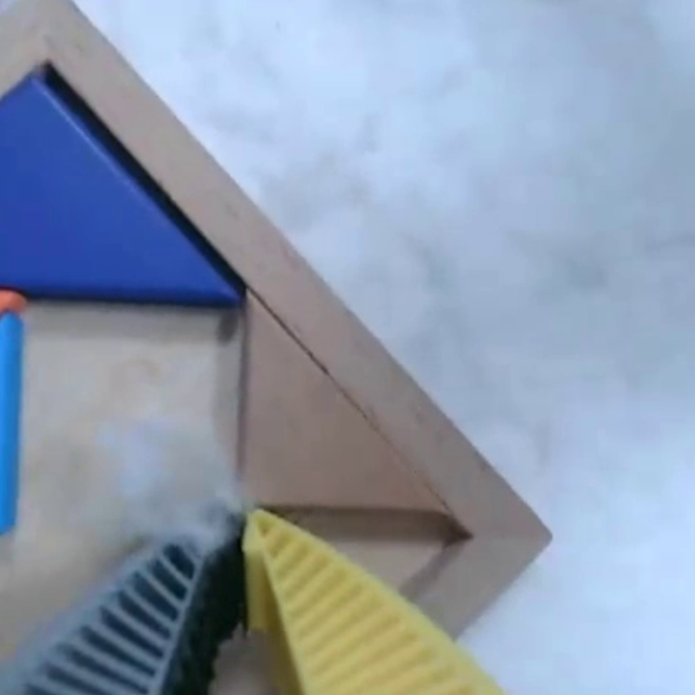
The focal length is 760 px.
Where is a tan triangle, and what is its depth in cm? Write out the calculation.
Location: (314, 454)
Edge pixels: (247, 491), (350, 399)
Apparent size = √((350 - 247)² + (491 - 399)²) = 138 px
Physical size ≈ 2.2 cm
Depth = focal length × physical size / apparent size = 760 × 2.2 / 138 = 12.1 cm
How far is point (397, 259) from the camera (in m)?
0.133
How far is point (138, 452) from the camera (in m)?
0.127
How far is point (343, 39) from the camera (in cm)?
13.4
